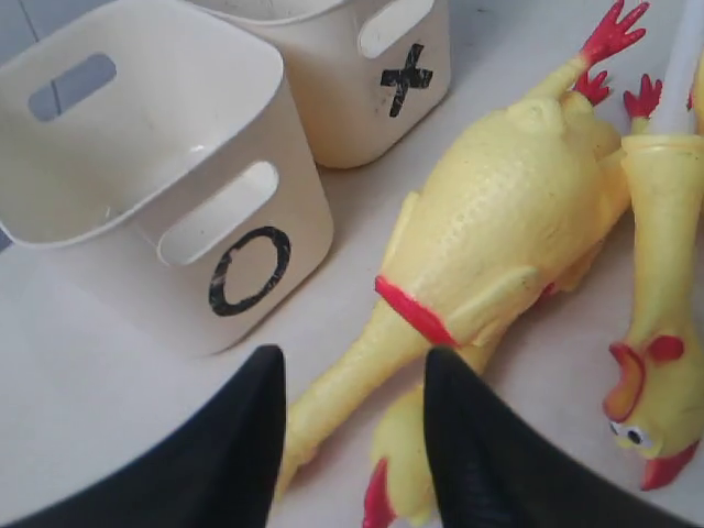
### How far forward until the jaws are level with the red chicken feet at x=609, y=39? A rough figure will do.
24cm

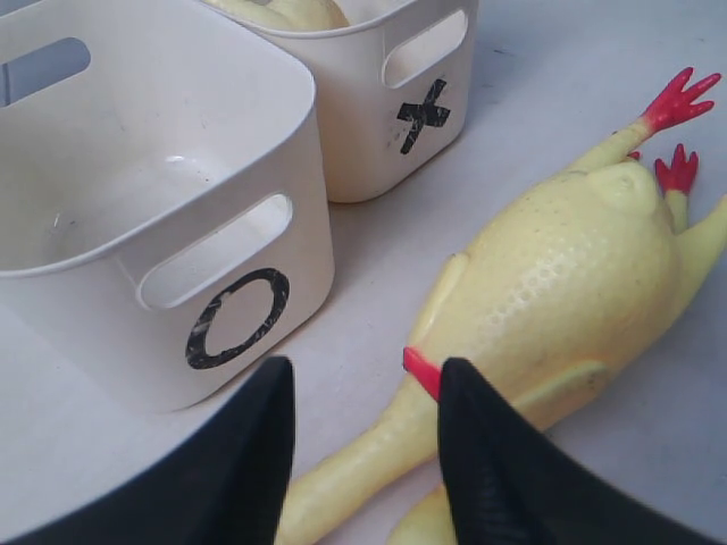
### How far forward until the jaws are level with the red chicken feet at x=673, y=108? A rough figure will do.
21cm

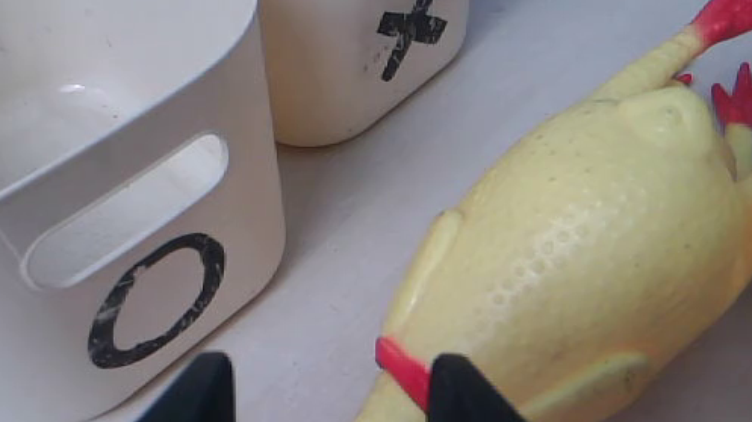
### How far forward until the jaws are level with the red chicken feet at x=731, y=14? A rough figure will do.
21cm

